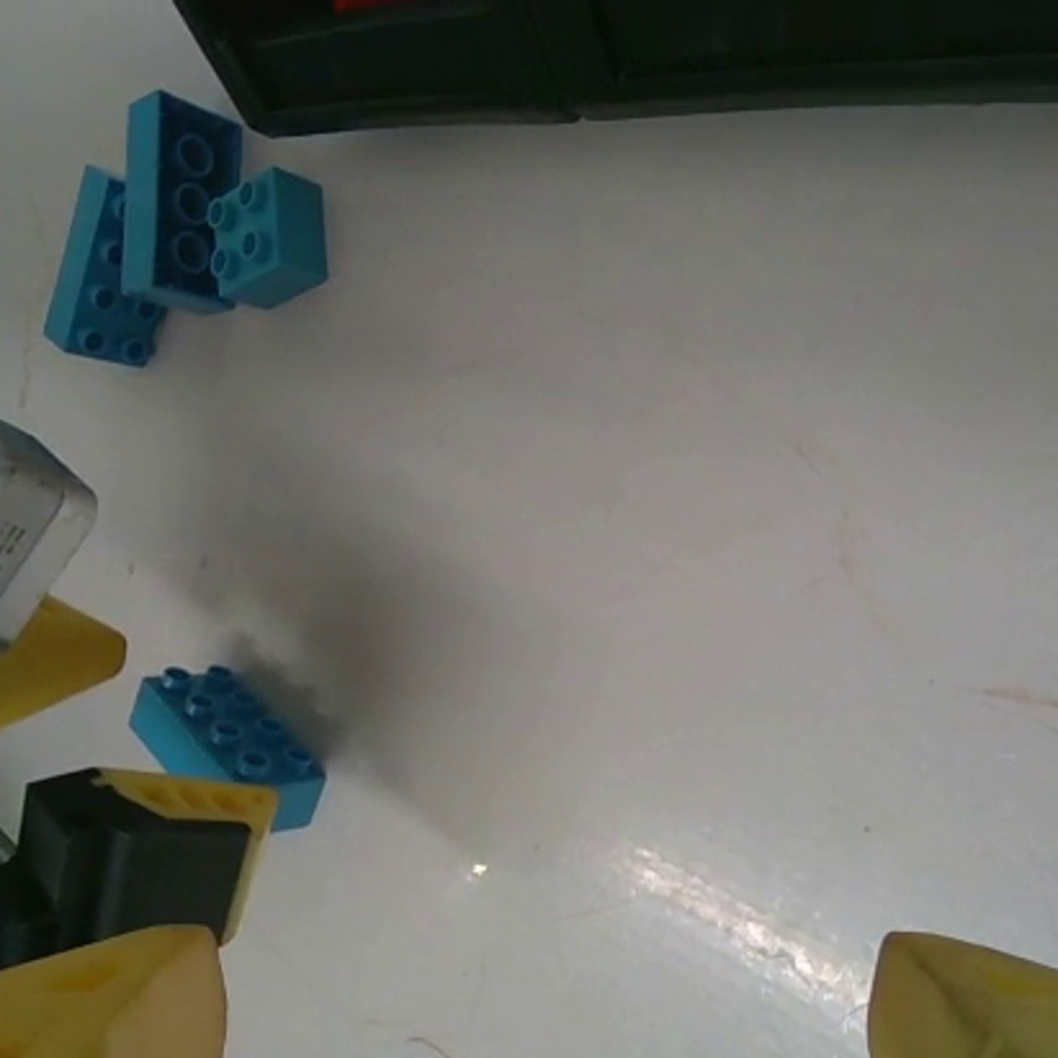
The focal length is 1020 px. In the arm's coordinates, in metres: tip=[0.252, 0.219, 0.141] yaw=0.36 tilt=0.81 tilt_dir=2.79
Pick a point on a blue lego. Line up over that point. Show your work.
Blue lego: at (204, 727)
Where the gripper would land: (963, 805)
Gap right in the picture ≈ -0.221 m
Gap up in the picture ≈ 0.004 m
Picture right, in the arm's axes = (cos(yaw), sin(yaw)) = (cos(0.36), sin(0.36)) = (0.936, 0.352)
Picture up, in the arm's axes = (-sin(yaw), cos(yaw)) = (-0.352, 0.936)
Move = gap right · picture right + gap up · picture up = -0.221 · (0.936, 0.352) + 0.004 · (-0.352, 0.936) = (-0.208, -0.074) m
Target = tip + move = (0.252, 0.219) + (-0.208, -0.074) = (0.044, 0.145) m
Distance to move = √((-0.208)² + (-0.074)²) = 0.221 m
Lined up before the move (within 0.02 m)? 0.221 ≥ 0.02, so no
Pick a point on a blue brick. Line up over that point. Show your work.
Blue brick: at (181, 148)
Where the gripper would land: (963, 805)
Gap right in the picture ≈ -0.240 m
Gap up in the picture ≈ 0.195 m
Picture right, in the arm's axes = (cos(yaw), sin(yaw)) = (cos(0.36), sin(0.36)) = (0.936, 0.352)
Picture up, in the arm's axes = (-sin(yaw), cos(yaw)) = (-0.352, 0.936)
Move = gap right · picture right + gap up · picture up = -0.240 · (0.936, 0.352) + 0.195 · (-0.352, 0.936) = (-0.293, 0.098) m
Target = tip + move = (0.252, 0.219) + (-0.293, 0.098) = (-0.041, 0.317) m
Distance to move = √((-0.293)² + 0.098²) = 0.309 m
Lined up before the move (within 0.02 m)? 0.309 ≥ 0.02, so no
